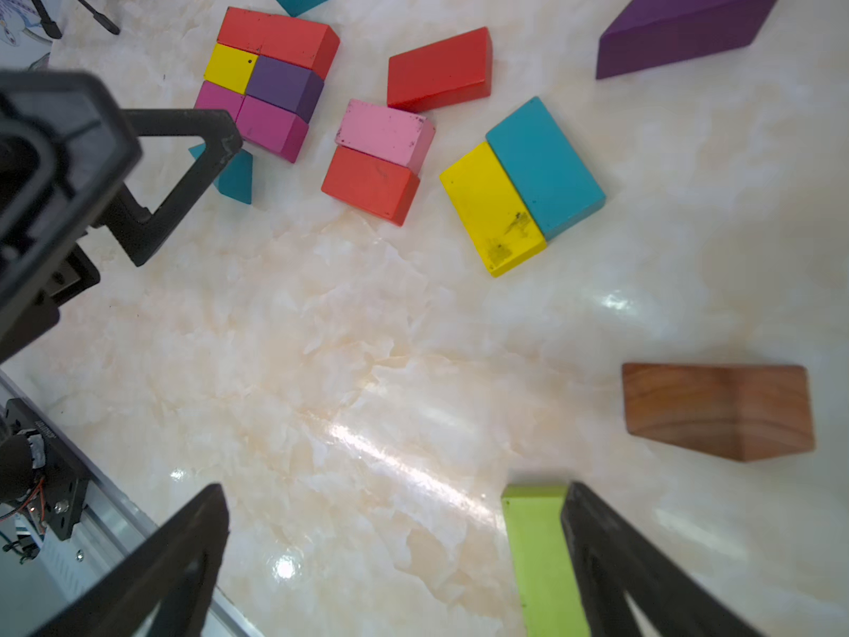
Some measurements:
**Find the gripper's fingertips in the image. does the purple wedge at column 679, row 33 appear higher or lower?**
higher

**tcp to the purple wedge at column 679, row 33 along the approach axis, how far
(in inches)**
4.7 in

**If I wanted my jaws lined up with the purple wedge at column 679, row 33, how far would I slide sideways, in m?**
0.119 m right

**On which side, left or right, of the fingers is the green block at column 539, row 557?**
right

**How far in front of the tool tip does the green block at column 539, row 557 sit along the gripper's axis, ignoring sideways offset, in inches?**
1.3 in

